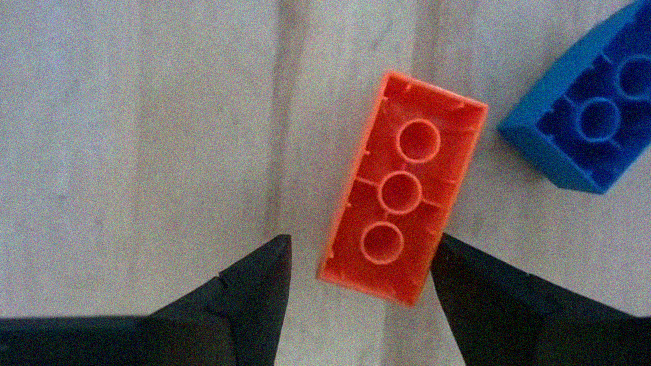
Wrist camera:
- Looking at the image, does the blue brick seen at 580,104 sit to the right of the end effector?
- Yes.
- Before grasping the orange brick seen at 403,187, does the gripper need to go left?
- No.
